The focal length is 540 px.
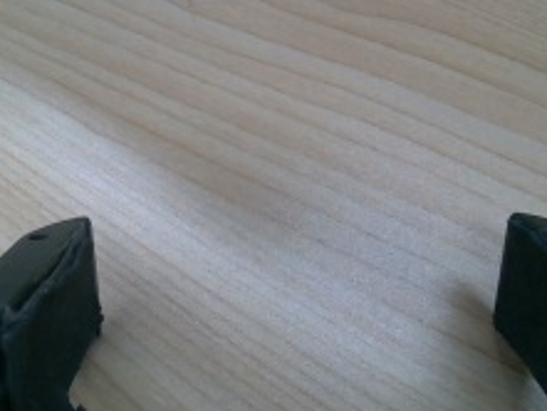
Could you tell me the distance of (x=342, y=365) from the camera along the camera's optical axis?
3.97 inches

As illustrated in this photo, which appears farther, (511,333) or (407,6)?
(407,6)

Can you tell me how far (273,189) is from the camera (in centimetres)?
11.8

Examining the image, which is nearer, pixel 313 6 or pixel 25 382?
pixel 25 382

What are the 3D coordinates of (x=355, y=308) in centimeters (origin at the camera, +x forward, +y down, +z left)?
(10.6, 2.0, -1.6)

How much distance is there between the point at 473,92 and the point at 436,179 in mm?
28

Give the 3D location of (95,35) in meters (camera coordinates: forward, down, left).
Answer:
(0.139, -0.044, 0.047)

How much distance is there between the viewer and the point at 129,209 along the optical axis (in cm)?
11.5

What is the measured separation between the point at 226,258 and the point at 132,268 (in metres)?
0.019

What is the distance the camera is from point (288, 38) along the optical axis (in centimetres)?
14.0

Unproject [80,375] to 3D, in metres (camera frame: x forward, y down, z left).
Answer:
(0.099, 0.032, 0.036)

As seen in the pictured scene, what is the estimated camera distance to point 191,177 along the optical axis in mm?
119

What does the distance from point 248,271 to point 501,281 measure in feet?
0.154

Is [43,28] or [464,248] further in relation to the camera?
[43,28]

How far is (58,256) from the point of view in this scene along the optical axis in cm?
7.6

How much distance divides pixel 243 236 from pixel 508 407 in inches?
2.33

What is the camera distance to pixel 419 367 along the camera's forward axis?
0.332ft

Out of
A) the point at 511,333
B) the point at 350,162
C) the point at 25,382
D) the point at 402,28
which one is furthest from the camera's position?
the point at 402,28

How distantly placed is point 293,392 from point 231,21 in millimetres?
95

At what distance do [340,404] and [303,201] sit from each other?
0.139 ft

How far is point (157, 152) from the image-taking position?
0.122 meters

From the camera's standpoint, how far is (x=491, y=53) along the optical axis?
13.9cm

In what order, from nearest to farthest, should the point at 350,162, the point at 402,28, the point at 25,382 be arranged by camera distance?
the point at 25,382
the point at 350,162
the point at 402,28
